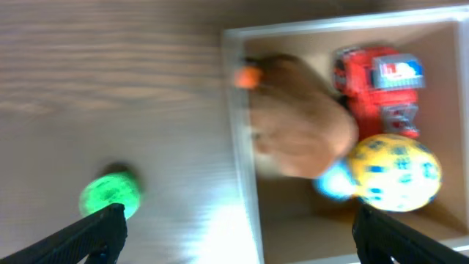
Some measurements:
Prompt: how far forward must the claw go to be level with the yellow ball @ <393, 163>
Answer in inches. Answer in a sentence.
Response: Projected onto the approach axis, the distance from the fingertips to the yellow ball @ <393, 163> comes to 3.4 inches.

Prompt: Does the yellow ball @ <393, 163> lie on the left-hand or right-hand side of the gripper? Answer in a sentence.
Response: Compared with the jaws, the yellow ball @ <393, 163> is off to the right.

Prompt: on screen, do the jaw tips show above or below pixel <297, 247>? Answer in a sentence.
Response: The jaw tips appear above pixel <297, 247> in the picture.

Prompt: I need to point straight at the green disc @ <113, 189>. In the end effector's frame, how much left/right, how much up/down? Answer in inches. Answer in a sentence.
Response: In the gripper's own frame, pointing the fingers straight at the green disc @ <113, 189> calls for a shift of 5.0 inches left and 3.5 inches down.

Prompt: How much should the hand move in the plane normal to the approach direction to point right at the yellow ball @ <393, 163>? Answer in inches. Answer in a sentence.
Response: In the end effector's frame, pointing the fingers straight at the yellow ball @ <393, 163> calls for a shift of 4.9 inches right and 1.3 inches down.

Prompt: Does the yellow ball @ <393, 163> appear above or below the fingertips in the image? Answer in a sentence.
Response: In the image, the yellow ball @ <393, 163> is above the fingertips.

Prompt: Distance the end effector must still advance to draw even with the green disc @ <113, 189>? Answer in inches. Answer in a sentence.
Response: To be level with the green disc @ <113, 189>, the gripper must still advance 4.8 inches.

